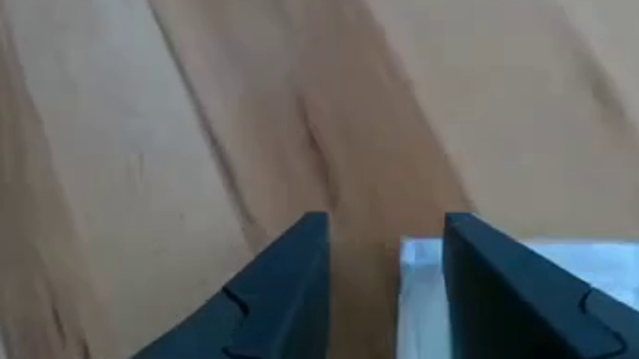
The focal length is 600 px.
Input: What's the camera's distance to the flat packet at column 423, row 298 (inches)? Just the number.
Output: 4.5
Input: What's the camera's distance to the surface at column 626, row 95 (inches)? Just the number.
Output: 5.3
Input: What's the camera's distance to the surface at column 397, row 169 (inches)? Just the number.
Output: 4.8
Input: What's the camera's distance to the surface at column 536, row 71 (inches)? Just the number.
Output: 5.2
